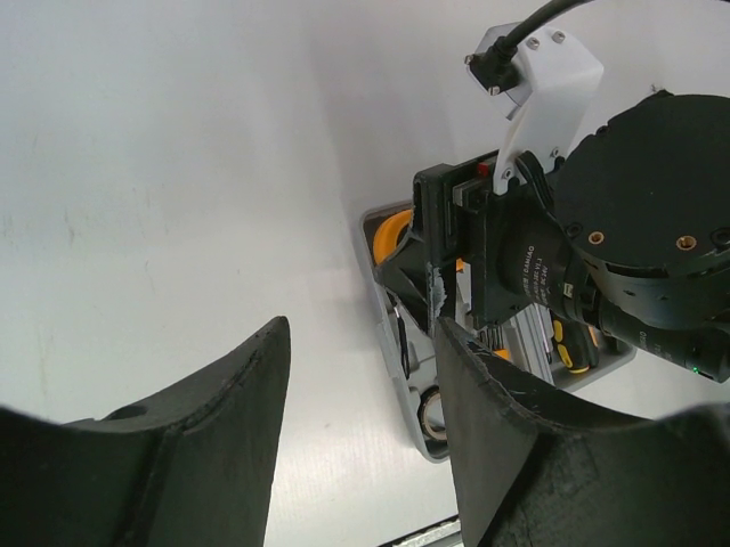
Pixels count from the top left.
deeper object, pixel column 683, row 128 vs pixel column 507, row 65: pixel column 507, row 65
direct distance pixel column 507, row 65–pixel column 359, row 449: 0.277 m
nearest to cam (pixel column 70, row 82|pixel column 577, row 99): pixel column 577, row 99
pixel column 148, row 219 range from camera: 0.298 m
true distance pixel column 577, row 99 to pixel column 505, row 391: 0.175 m
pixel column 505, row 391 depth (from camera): 0.085 m
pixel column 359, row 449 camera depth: 0.339 m
